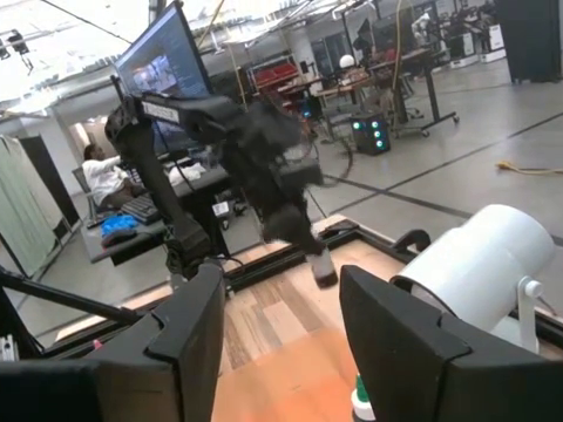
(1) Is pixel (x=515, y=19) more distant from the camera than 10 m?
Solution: no
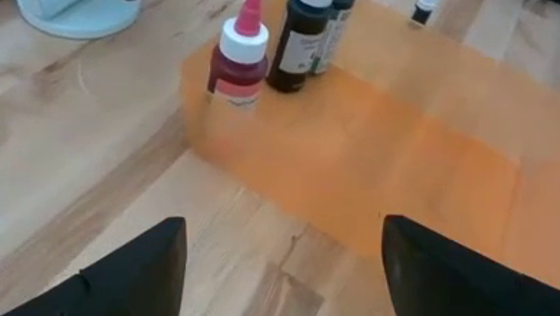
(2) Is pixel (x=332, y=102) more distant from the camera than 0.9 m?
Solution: no
